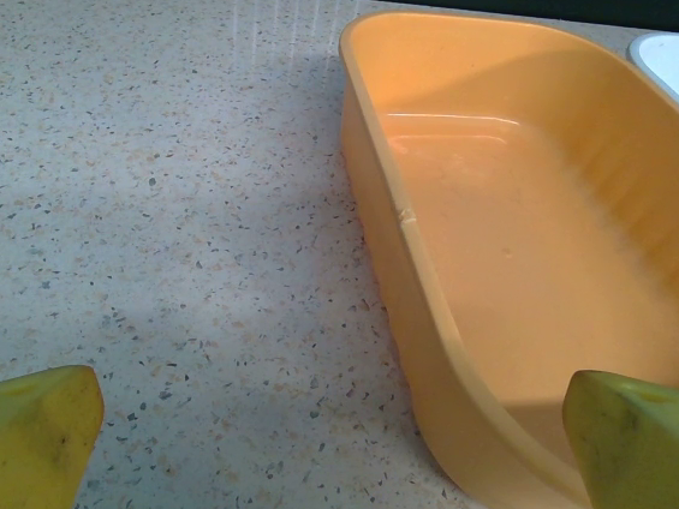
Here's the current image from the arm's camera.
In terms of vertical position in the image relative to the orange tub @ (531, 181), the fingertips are further down.
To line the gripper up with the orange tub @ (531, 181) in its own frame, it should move 0.115 m right and 0.028 m down.
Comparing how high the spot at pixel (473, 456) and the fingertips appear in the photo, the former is lower.
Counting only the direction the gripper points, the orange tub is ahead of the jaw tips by 0.185 m.
